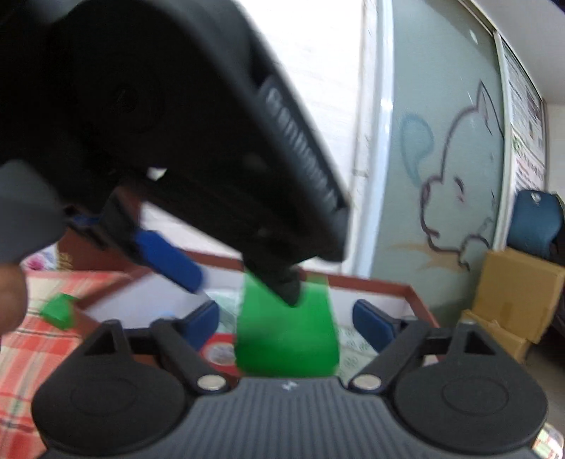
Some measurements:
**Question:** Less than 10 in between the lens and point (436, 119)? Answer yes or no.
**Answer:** no

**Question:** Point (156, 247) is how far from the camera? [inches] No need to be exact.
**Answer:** It's 5 in away.

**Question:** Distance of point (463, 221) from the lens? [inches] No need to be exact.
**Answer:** The depth is 33 in.

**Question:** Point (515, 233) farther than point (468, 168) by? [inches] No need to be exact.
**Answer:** by 5 in

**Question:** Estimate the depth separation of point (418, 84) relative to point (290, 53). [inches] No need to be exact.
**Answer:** By about 5 in.

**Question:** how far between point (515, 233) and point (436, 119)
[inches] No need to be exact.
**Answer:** That's roughly 30 in.

